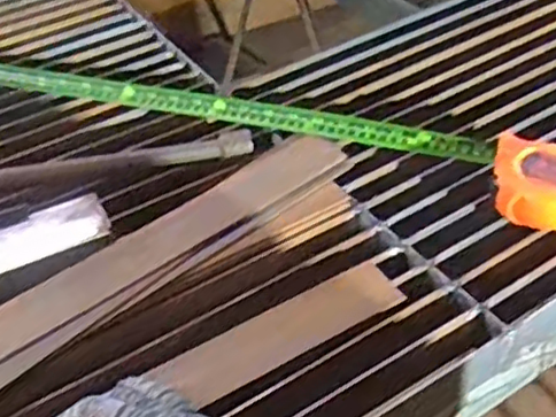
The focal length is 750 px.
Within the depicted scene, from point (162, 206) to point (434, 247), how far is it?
0.811ft

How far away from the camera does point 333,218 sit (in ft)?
2.135

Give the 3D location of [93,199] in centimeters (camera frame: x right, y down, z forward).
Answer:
(-15.8, -0.8, 63.7)

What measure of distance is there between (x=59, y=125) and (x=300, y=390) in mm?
422

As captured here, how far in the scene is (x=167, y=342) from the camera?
1.802ft

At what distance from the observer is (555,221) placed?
612 millimetres

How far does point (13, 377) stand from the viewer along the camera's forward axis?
0.527m

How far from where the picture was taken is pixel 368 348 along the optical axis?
1.816 ft

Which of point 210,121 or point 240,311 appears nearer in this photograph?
point 240,311

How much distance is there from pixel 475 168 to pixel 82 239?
0.351 meters

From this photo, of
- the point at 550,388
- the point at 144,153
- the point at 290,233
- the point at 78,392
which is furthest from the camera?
the point at 550,388

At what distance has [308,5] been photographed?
2.275m

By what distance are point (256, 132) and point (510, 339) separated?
32.3 cm

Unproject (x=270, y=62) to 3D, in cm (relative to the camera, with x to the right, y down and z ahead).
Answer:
(-2.7, -51.7, 264.6)

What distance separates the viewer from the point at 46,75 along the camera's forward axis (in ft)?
2.604

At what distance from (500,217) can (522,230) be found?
2.0 cm

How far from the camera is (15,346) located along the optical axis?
1.745ft

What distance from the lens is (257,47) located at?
2.588 meters

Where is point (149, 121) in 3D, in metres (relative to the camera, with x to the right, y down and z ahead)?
(-0.135, -0.092, 0.784)

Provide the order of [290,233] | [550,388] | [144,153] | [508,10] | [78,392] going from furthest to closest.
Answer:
[550,388] → [508,10] → [144,153] → [290,233] → [78,392]

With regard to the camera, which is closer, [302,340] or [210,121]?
[302,340]

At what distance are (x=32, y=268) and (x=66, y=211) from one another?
56 millimetres

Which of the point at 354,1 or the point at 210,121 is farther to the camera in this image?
the point at 354,1
